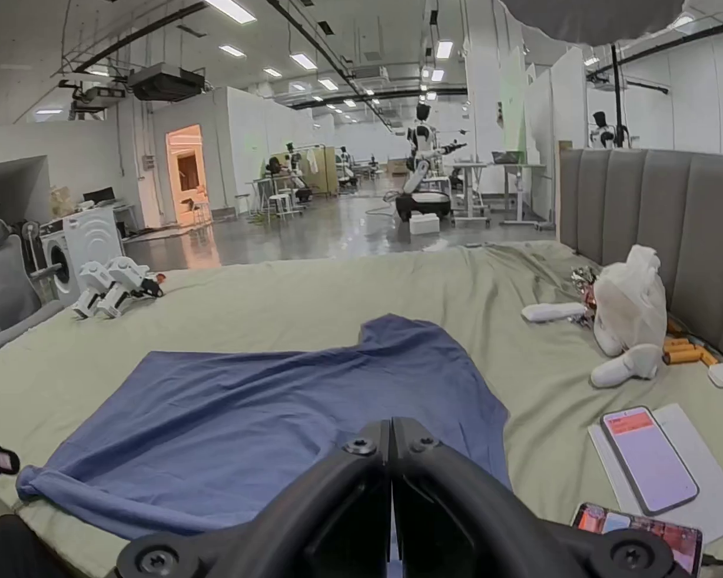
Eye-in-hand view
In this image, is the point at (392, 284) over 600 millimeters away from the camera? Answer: yes
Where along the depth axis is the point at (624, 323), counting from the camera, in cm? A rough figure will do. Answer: 44 centimeters
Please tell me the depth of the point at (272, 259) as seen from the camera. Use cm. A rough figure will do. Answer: 342 centimeters
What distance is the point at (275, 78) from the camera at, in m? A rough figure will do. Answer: 6.88 meters
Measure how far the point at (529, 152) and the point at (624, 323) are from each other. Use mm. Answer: 3534 millimeters
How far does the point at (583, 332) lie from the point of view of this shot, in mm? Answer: 540 millimeters
